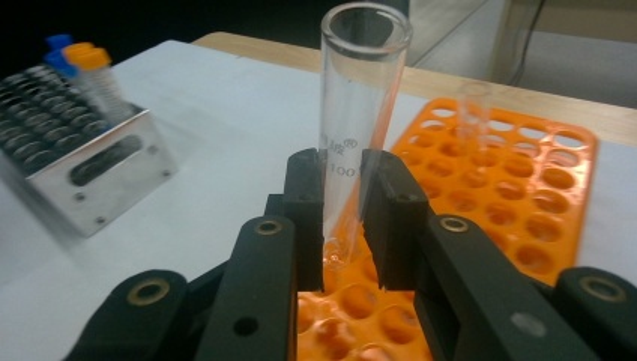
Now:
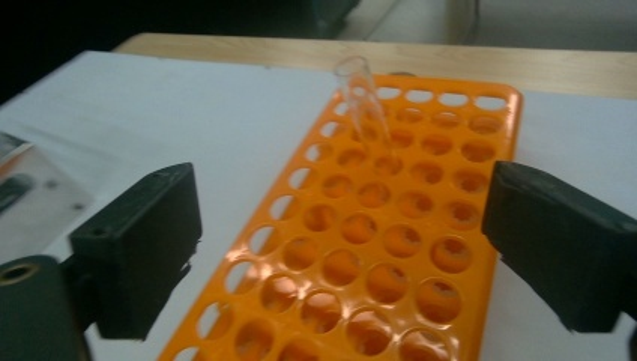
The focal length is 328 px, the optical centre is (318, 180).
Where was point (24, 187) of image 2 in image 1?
[133, 148]
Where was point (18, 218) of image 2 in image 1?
[123, 174]
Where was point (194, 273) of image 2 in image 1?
hidden
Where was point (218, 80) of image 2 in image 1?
[295, 84]
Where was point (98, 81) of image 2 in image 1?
[180, 68]
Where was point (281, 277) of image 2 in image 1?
hidden
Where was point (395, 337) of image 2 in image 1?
hidden
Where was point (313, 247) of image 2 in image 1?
hidden
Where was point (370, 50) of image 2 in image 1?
[437, 79]
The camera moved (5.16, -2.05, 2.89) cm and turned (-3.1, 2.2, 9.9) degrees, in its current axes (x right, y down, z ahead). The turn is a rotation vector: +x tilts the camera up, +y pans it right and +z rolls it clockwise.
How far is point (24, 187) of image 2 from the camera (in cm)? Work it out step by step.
Match in image 1: (133, 148)
Lens distortion: small
Corrected for the turn = (133, 148) rotated by (3.1, -2.2, -9.9) degrees = (111, 163)
Shift in x = 111 − 24 = 87 px
Pixels from centre = 111 − 318 = -207 px
Depth = (focal length × move right − pixels from centre × move ahead) / shift = (328 × 5.16 − (-207) × 2.89) / 87 = (1692.48 − (-598.23)) / 87 = 2290.71 / 87 = 26.3 cm
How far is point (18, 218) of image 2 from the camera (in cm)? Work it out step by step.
Match in image 1: (123, 174)
Lens distortion: small
Corrected for the turn = (123, 174) rotated by (3.1, -2.2, -9.9) degrees = (106, 192)
Shift in x = 106 − 18 = 88 px
Pixels from centre = 106 − 318 = -212 px
Depth = (focal length × move right − pixels from centre × move ahead) / shift = (328 × 5.16 − (-212) × 2.89) / 88 = (1692.48 − (-612.68)) / 88 = 2305.16 / 88 = 26.2 cm
